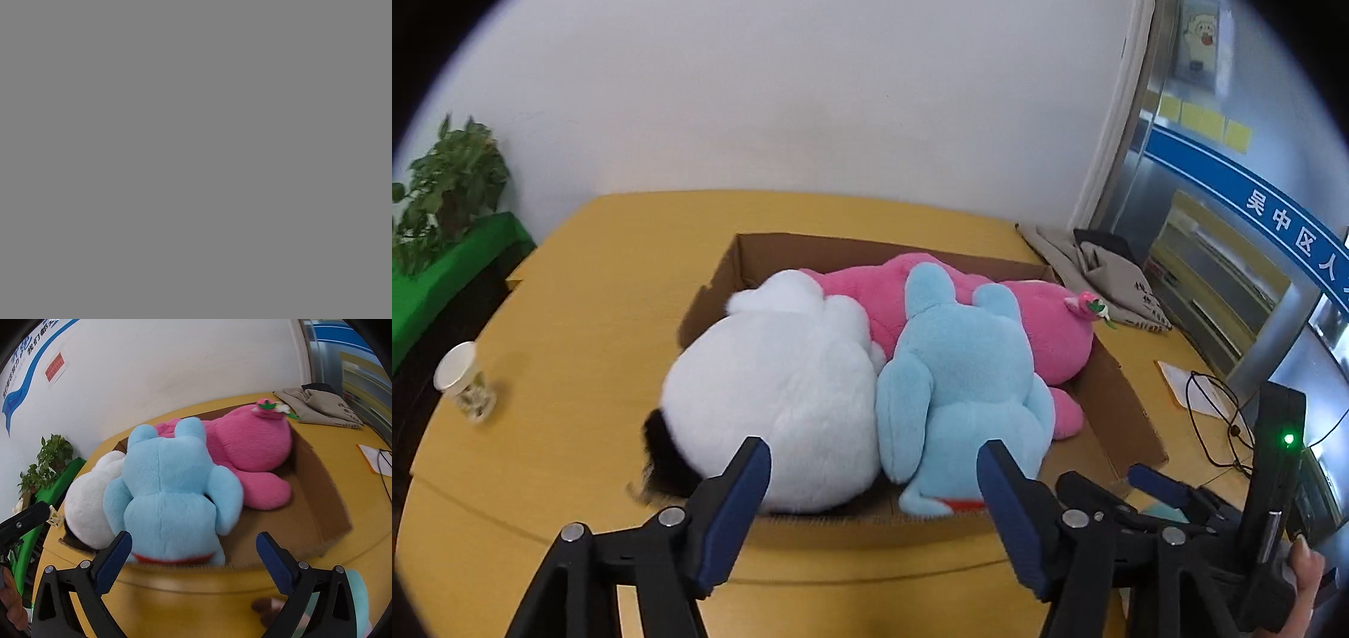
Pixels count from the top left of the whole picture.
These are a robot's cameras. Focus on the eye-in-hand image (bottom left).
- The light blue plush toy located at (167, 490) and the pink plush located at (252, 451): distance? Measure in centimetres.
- It's about 13.7 cm.
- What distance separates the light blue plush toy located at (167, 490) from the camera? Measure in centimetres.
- Maybe 15.4 cm.
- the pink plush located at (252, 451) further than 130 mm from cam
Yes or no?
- yes
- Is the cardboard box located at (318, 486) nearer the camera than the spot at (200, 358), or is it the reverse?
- That's the cardboard box located at (318, 486).
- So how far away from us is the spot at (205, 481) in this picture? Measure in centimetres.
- Looks like 17.1 cm.
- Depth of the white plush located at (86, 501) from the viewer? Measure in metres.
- 0.172 m, roughly.
